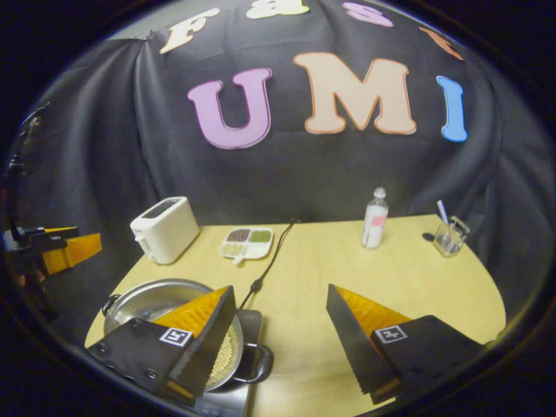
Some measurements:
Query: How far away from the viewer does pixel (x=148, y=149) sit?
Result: 55.5 cm
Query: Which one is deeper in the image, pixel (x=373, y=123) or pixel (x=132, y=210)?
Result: Pixel (x=132, y=210)
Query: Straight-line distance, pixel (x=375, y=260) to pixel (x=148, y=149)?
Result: 88.0 cm
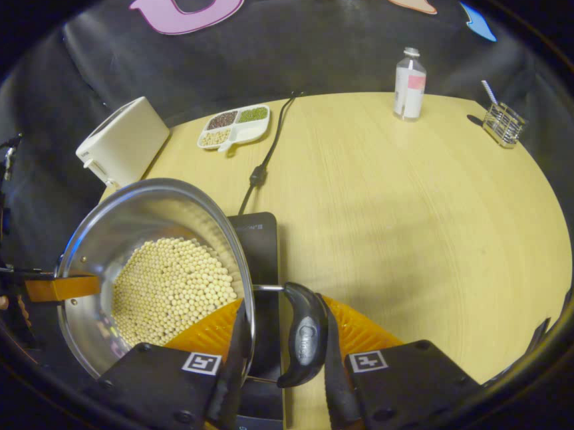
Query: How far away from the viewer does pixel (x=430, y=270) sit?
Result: 21.4 cm
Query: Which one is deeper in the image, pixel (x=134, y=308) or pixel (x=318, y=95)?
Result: Pixel (x=318, y=95)
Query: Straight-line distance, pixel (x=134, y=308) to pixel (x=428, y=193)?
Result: 43.5 cm
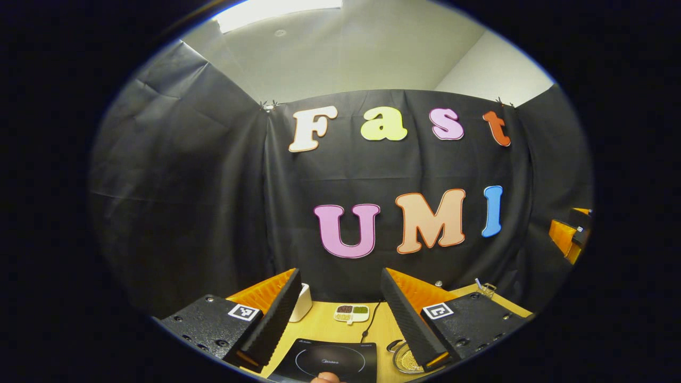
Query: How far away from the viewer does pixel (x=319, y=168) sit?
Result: 80.2 cm
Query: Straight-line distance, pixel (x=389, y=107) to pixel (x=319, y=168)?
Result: 52.9 cm
